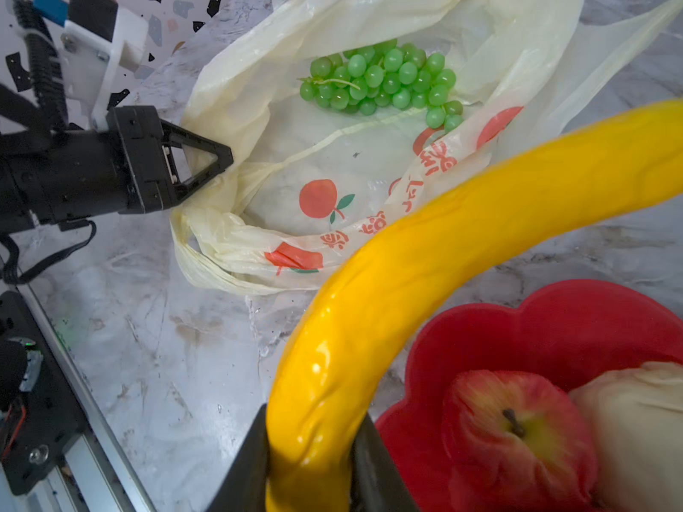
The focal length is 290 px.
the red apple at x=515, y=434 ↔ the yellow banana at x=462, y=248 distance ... 0.13 meters
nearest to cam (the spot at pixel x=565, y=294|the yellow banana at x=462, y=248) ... the yellow banana at x=462, y=248
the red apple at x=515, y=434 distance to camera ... 0.15 meters
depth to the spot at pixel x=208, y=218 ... 0.24 meters
